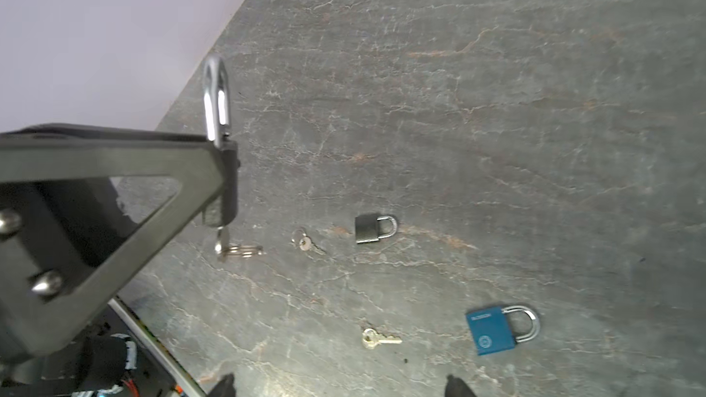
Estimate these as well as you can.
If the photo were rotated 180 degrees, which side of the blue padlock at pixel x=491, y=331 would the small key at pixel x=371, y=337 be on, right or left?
right

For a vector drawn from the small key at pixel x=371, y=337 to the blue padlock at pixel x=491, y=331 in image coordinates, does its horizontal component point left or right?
right

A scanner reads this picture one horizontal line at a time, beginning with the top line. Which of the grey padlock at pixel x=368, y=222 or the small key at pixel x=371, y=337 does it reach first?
the grey padlock

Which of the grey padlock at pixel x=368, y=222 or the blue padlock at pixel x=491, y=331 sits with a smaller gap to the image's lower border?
the blue padlock

